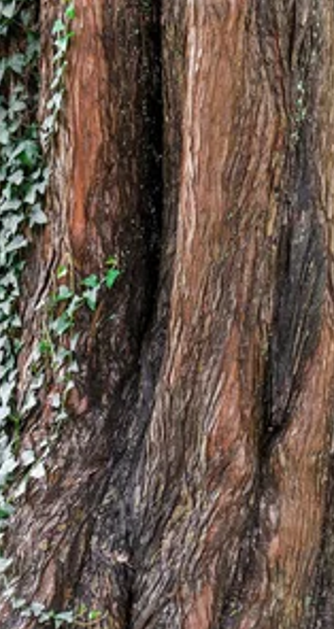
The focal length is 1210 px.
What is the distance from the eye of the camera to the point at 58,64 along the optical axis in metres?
3.03

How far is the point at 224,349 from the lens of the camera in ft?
9.57

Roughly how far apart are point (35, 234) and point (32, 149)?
0.74ft

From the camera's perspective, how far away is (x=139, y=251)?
3.12 m

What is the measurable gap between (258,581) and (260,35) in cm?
132

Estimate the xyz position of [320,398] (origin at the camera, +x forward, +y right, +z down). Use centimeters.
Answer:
(296, 38, 21)

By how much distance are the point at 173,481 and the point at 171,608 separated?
307 millimetres

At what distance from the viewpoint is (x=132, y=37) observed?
3.02 meters

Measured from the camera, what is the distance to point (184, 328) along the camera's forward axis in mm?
2957

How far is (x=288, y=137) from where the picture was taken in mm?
2886

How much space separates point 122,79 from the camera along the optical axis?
3.02 metres

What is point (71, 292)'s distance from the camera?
3.07 metres

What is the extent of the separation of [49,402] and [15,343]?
268 mm

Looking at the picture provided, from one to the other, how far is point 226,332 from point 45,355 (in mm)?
508

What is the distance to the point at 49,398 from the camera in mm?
3113

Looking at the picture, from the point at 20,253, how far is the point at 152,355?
19.0 inches

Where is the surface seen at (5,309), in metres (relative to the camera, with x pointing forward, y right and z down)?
(3.33, -0.44, -0.01)

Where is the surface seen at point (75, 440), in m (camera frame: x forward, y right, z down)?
(3.12, -0.23, 0.32)
